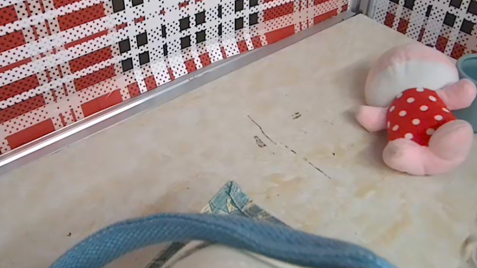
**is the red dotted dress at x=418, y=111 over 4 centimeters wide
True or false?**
True.

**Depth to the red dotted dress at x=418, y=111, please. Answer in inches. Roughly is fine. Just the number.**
19

